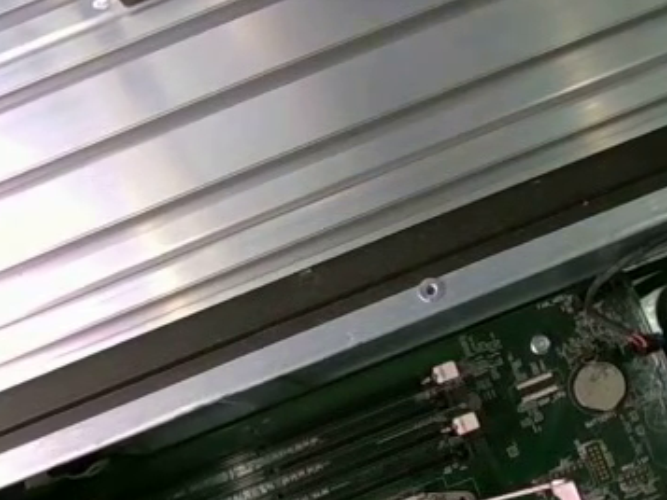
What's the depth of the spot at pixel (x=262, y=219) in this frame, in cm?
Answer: 32.2 centimetres
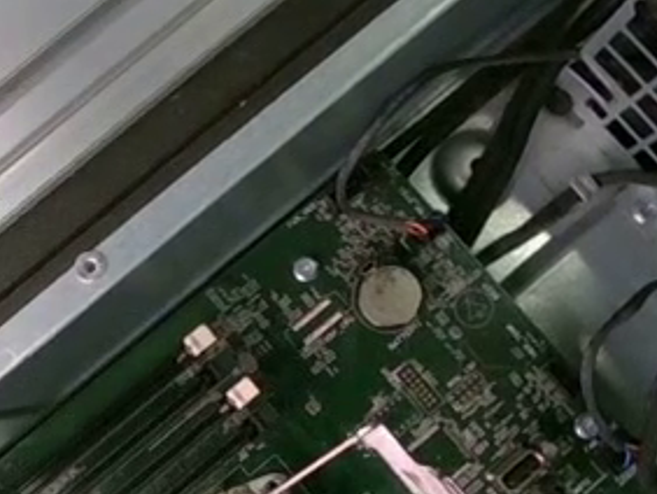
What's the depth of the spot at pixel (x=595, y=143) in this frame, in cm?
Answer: 33.0 centimetres
